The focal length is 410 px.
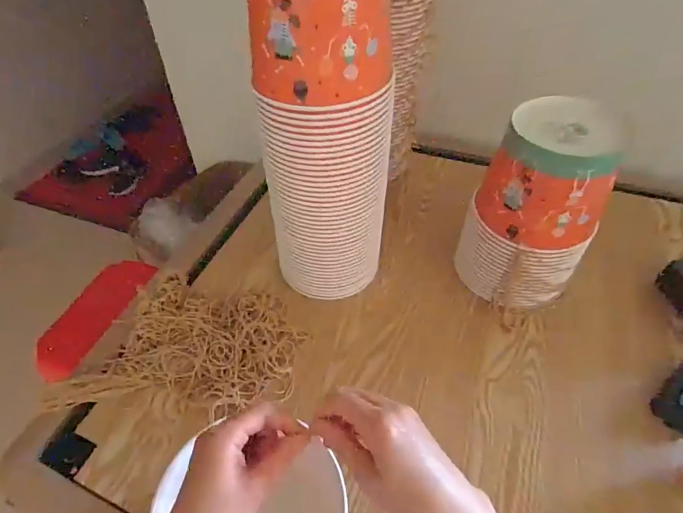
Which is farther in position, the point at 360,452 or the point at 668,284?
the point at 668,284

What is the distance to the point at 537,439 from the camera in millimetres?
505

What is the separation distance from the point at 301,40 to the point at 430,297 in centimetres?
41.5

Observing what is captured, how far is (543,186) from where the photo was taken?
0.494 m

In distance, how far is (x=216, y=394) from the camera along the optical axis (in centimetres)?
51.3

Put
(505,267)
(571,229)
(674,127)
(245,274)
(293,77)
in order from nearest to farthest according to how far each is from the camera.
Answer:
(293,77) < (571,229) < (505,267) < (245,274) < (674,127)

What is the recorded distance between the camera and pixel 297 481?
1.458ft

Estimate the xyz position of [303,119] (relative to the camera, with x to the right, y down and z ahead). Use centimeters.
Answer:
(-4.1, -14.7, 43.8)

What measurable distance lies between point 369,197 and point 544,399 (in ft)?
1.113

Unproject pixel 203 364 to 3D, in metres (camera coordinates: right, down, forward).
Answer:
(-0.183, 0.143, 0.530)

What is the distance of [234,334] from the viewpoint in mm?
557

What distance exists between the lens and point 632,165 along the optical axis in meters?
0.908

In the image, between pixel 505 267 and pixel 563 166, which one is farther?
pixel 505 267

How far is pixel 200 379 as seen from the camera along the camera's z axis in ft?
1.717

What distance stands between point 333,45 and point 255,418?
326 millimetres

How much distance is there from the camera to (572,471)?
0.482m

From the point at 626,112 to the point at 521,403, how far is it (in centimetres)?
74.5

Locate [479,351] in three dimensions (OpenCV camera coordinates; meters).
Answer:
(0.188, 0.131, 0.577)

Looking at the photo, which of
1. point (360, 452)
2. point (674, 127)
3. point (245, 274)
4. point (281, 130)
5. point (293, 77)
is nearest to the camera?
point (360, 452)

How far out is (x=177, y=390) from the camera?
520 millimetres

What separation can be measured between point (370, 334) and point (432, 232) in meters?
0.240

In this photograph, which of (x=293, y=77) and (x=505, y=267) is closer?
(x=293, y=77)

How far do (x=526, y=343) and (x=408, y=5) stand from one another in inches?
20.29
